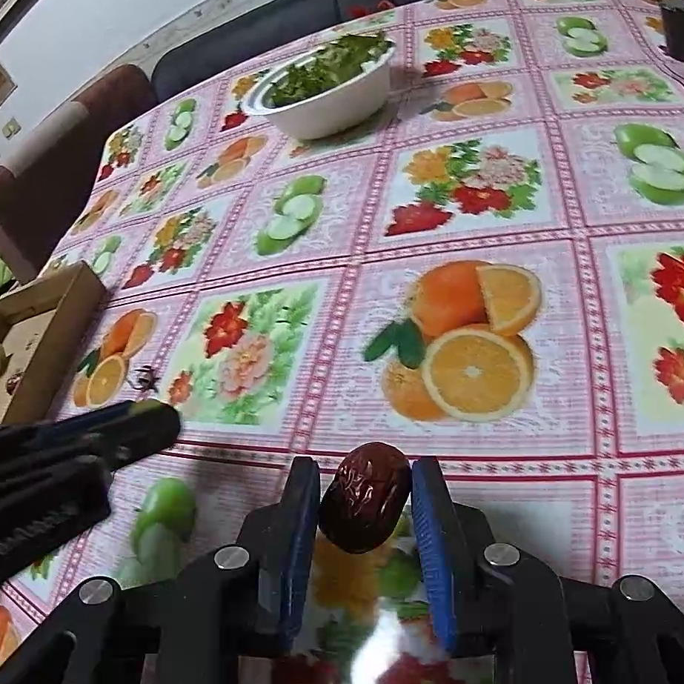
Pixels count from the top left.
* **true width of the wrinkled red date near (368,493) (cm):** 2.0
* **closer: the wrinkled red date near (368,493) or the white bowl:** wrinkled red date
